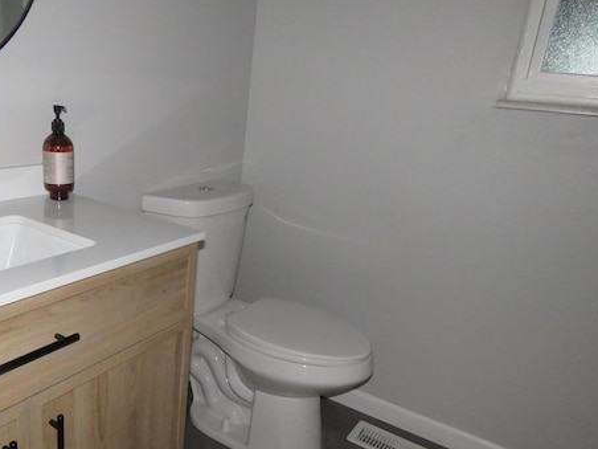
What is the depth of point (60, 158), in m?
1.324
